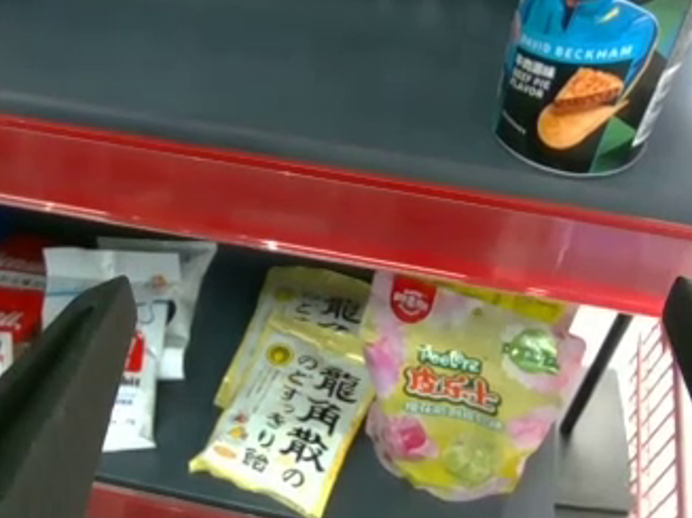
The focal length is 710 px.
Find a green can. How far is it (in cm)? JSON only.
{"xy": [614, 1], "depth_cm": 23.2}
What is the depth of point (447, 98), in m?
0.325
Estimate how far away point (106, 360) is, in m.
0.110
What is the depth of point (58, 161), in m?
0.316
